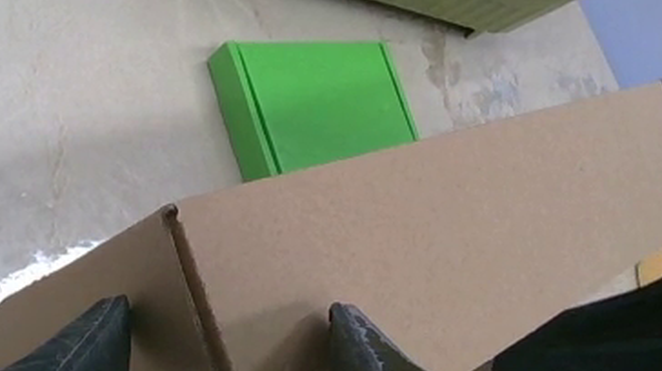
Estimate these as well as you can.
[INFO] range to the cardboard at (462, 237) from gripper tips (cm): 6.9
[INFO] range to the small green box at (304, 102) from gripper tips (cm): 26.1
